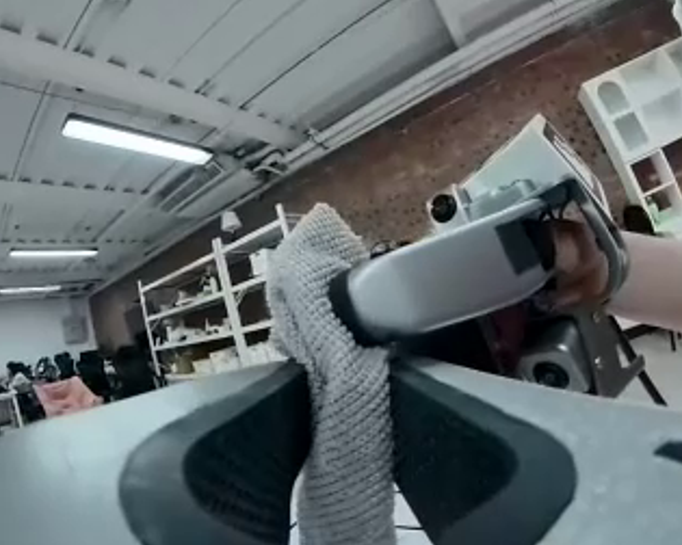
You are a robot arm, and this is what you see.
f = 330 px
distance the surface at [111, 126] and the surface at [328, 195]
Answer:
2.16 meters
distance the surface at [299, 152] and the surface at [483, 133]
Answer:
1.77 meters
distance the surface at [83, 137] and the surface at [159, 293]
Answer:
3.17 meters
The surface at [111, 126] closer than the surface at [328, 195]? Return a boolean.
Answer:
true
How far is the surface at [462, 89] from where the picture was taken?
Answer:
2.55 meters
Can you tell how far the surface at [299, 152] is from the camera?
Answer:
3.10 meters
what depth is the surface at [159, 293] at
Answer:
4.54 meters
